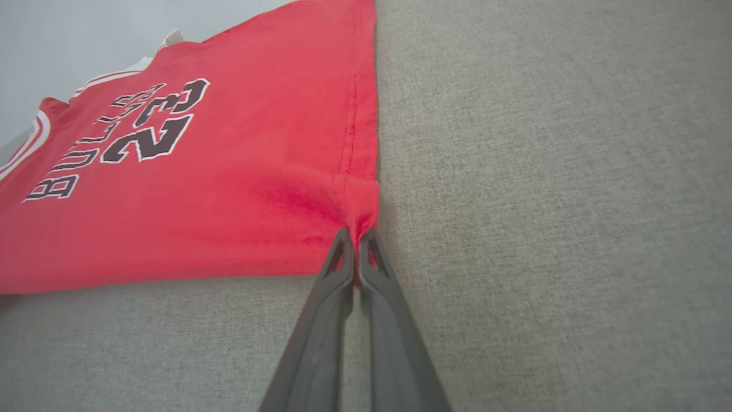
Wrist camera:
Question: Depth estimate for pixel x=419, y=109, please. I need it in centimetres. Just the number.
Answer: 16

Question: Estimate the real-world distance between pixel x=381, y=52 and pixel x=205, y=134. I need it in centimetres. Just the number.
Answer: 14

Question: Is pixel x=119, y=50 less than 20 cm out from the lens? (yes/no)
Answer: no

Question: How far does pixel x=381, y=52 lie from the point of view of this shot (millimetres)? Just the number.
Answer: 197

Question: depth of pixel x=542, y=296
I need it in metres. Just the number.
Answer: 0.10

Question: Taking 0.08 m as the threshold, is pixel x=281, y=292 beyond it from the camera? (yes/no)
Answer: yes

